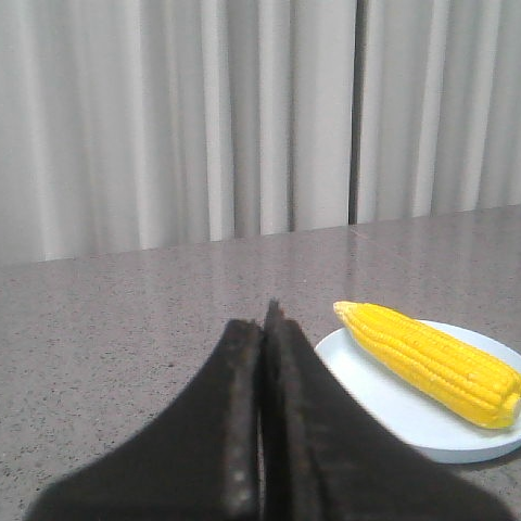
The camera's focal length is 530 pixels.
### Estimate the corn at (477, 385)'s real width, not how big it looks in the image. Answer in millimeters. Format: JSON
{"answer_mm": 47}

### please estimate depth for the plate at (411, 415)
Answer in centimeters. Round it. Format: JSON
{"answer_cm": 41}

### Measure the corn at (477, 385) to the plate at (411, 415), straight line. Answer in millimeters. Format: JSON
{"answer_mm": 55}

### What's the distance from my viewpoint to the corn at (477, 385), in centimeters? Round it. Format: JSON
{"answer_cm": 38}

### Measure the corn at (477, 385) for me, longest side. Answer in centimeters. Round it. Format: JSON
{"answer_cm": 18}

